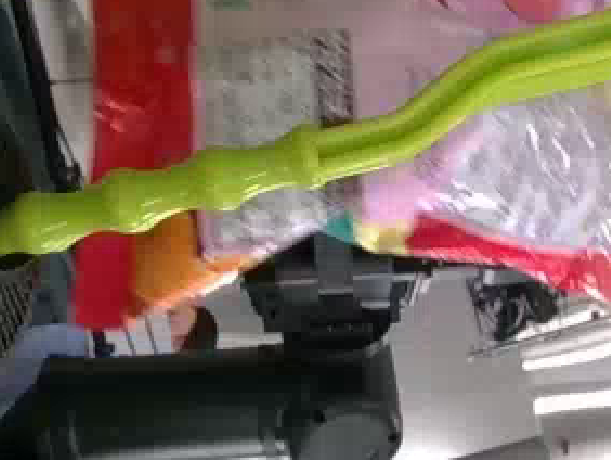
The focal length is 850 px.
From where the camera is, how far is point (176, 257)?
0.23 m

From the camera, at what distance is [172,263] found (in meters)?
0.23

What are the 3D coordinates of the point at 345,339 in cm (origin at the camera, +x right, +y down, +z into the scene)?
(2.6, 7.0, 54.6)

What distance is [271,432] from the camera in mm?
554

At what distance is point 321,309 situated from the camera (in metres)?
0.51

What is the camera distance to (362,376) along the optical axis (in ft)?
1.79

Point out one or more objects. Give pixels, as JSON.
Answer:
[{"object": "green handle", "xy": [230, 176]}]

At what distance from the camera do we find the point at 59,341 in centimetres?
124.7

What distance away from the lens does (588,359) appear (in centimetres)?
409.5

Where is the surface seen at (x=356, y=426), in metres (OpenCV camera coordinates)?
(0.032, 0.125, 0.539)

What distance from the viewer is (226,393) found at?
0.56 m
